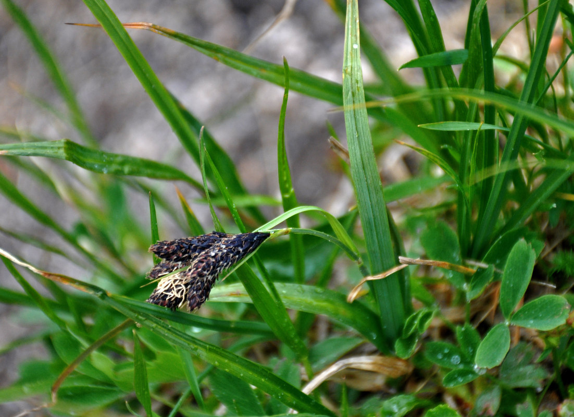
Query: Is the spot at pixel <328, 92> in front of the narrow grass blade near <254, 285>, as seen from the camera?
Result: No
Query: Depth reading at the small oval leaf near <516, 276>?
Result: 4.1 inches
Query: Which one's nearer, the dry straw stem near <437, 265> or the carex aterrima specimen near <196, 266>?
Result: The carex aterrima specimen
Query: Could you estimate how far the green grass blade near <289, 189> is from the camera?
Result: 4.7 inches
Query: From the viewpoint of this shot, is the spot at pixel <356, 311> under 8.4 inches away?
Result: Yes
